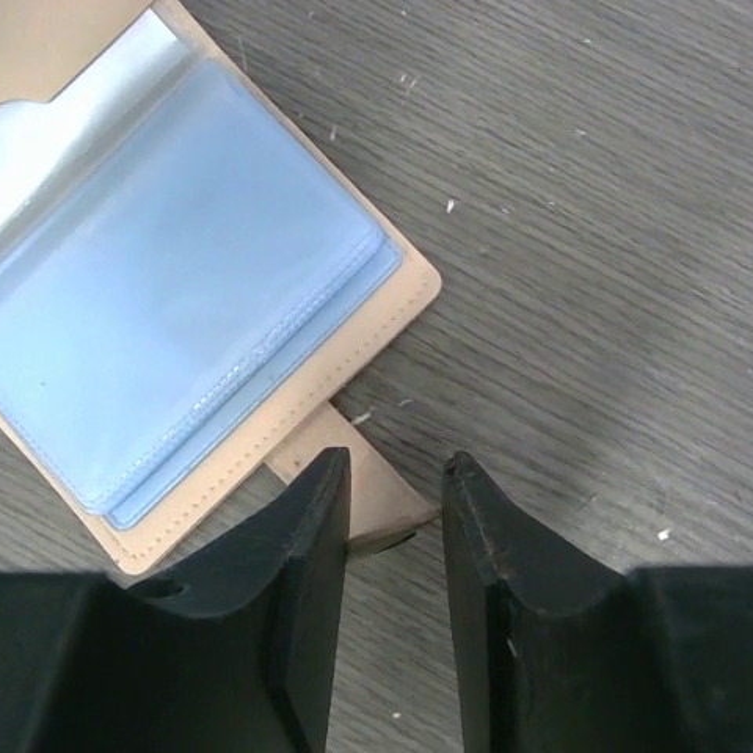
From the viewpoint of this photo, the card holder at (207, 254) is 16.4 cm away.
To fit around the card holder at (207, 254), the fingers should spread 6.9 cm.
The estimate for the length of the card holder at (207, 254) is 9.9 cm.
